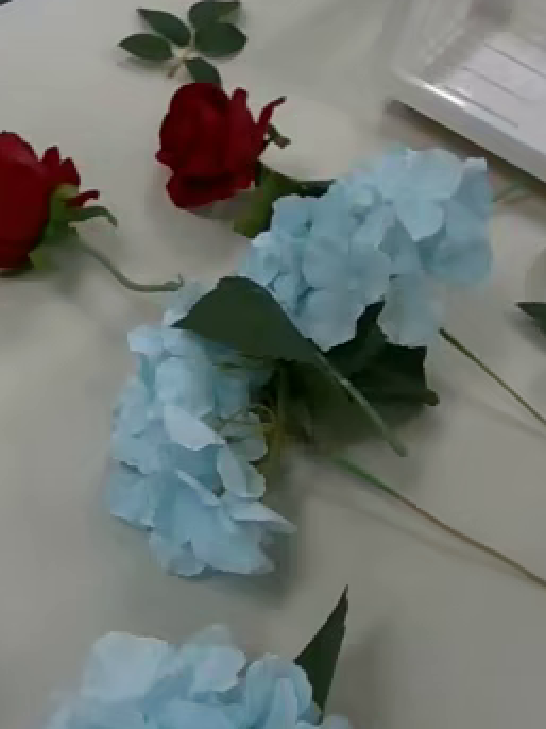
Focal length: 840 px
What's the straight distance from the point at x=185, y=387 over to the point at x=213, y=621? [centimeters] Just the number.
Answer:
11.2
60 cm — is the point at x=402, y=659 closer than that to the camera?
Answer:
yes
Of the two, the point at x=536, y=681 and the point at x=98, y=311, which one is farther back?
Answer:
point at x=98, y=311
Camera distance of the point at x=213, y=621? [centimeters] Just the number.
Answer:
39.4
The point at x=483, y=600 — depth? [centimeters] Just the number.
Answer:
43.9
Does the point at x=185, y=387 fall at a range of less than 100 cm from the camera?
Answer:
yes
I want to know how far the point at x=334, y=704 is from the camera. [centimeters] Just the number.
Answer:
38.5
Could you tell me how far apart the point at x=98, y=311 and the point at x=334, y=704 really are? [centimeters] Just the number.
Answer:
25.5
